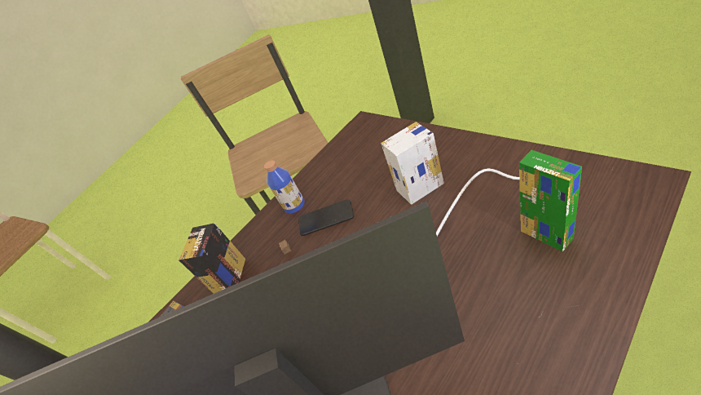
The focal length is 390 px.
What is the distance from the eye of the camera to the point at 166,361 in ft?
1.44

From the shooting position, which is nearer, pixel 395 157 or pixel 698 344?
pixel 395 157

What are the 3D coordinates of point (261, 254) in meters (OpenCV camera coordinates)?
(-0.228, 0.145, 0.997)

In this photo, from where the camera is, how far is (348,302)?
457mm

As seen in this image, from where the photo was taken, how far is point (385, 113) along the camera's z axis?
2511mm

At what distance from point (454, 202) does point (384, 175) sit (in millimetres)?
225

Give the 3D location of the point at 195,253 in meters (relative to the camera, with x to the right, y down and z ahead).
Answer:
(-0.339, 0.122, 0.851)

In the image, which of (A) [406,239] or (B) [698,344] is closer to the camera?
(A) [406,239]

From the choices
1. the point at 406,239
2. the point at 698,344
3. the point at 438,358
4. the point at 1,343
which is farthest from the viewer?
the point at 698,344

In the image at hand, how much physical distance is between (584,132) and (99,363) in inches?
81.30

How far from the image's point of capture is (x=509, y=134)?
2.01 metres

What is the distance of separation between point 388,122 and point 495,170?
40.9 centimetres

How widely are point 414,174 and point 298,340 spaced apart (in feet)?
1.72

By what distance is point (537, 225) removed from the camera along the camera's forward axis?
748 millimetres

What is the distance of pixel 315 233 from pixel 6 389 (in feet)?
2.14

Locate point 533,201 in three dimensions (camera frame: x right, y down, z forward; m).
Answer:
(0.337, 0.008, 0.712)

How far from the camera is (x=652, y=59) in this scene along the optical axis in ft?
6.76

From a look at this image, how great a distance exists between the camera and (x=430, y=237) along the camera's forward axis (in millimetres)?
422

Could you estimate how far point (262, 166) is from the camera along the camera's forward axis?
1693 mm

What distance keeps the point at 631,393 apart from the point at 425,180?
35.12 inches

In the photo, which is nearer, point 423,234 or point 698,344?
point 423,234

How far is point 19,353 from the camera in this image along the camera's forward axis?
52.2cm

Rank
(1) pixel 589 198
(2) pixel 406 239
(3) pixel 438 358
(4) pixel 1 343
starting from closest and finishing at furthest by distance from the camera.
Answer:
1. (2) pixel 406 239
2. (4) pixel 1 343
3. (3) pixel 438 358
4. (1) pixel 589 198
